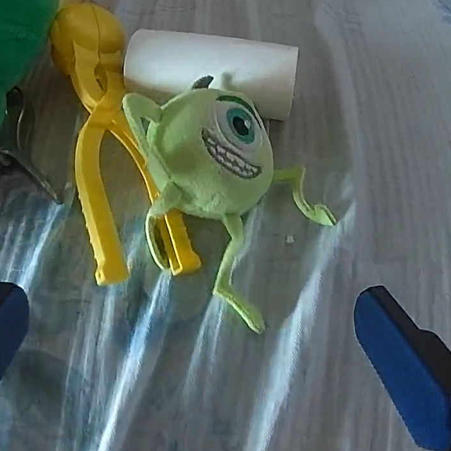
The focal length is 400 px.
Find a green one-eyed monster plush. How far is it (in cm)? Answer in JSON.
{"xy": [221, 151], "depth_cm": 17.4}
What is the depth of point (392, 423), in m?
0.150
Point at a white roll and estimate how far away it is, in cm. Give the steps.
Position in the image: (215, 67)
Endpoints: (124, 60), (294, 84)
Size in pixels = √((294 - 124)² + (84 - 60)²) = 172 px
Actual size ≈ 10.0 cm
Depth = focal length · actual size / size in pixels = 400 · 10.0 / 172 = 23.3 cm
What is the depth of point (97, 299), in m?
0.195
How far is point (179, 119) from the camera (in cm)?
17.9
